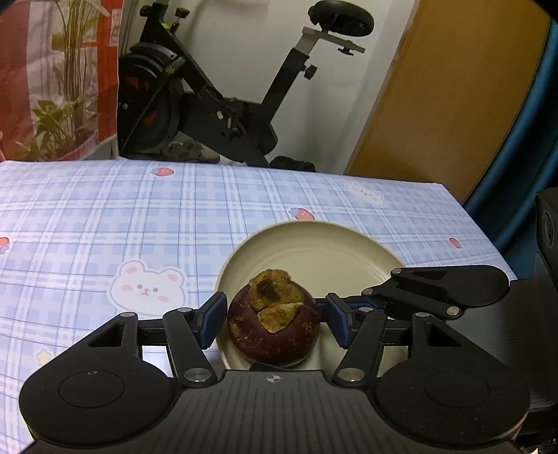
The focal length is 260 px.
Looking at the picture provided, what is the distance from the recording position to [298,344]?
0.398 ft

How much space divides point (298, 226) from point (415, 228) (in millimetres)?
200

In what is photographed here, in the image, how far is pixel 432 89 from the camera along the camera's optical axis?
15.63 inches

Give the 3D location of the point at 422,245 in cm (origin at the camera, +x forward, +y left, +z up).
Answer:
(29.8, -19.2, -1.3)

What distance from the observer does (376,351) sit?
0.070m

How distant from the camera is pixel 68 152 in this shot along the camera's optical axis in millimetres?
640

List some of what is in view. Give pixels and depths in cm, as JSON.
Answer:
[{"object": "dark purple mangosteen", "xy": [274, 332], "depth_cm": 12.0}, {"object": "blue plaid cloth", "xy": [105, 227], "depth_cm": 20.2}, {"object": "wooden door", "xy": [453, 105], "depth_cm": 40.0}, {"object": "cream plate", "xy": [314, 251], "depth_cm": 23.0}, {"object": "exercise bike", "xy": [216, 105], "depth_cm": 66.6}]

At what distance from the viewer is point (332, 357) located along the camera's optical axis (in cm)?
15.9

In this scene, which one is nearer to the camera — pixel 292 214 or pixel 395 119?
pixel 292 214

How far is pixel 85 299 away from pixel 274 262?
0.504 ft

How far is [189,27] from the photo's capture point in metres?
0.863

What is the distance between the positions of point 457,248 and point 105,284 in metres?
0.430

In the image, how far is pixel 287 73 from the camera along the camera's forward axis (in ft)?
2.357

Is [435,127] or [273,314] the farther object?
[435,127]

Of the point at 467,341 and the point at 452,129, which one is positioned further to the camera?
the point at 452,129

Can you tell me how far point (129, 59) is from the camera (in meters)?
0.719

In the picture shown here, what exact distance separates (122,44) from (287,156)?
1.041 m

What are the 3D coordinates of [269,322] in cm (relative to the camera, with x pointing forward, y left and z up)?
(12.2, 0.3, -4.2)
